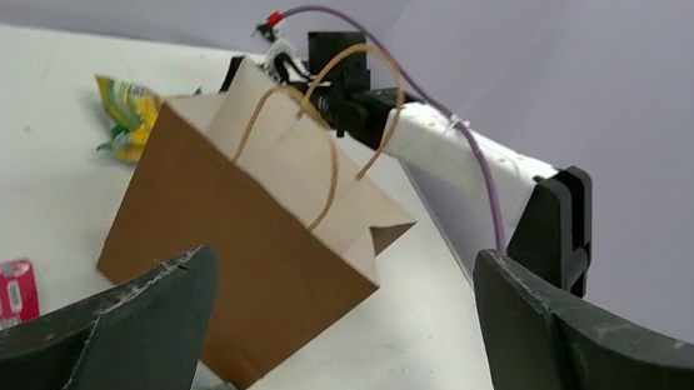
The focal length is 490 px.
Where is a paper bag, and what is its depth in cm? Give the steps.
Location: (290, 276)
Opposite edges: (149, 143), (342, 314)
Span in pixels = sqrt((342 - 149)^2 + (314 - 143)^2) = 258 px
Physical span: about 20.5 cm
Depth = focal length * physical span / span in pixels = 490 * 20.5 / 258 = 38.9 cm
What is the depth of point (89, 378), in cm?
8.2
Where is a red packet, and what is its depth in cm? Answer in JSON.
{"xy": [4, 299], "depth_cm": 44.9}
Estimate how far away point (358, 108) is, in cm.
53.9
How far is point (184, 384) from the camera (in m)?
0.126
